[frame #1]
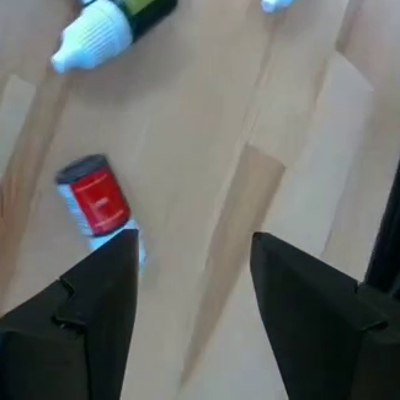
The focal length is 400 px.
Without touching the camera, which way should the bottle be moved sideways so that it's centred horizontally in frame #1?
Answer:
Right.
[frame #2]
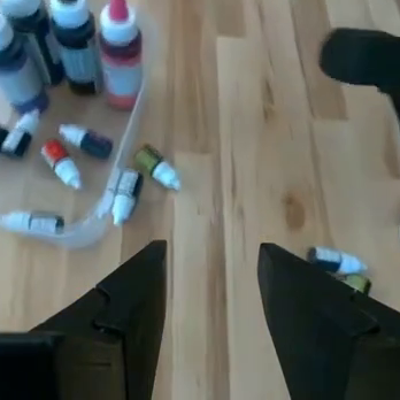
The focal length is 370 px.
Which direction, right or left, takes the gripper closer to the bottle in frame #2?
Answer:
Left.
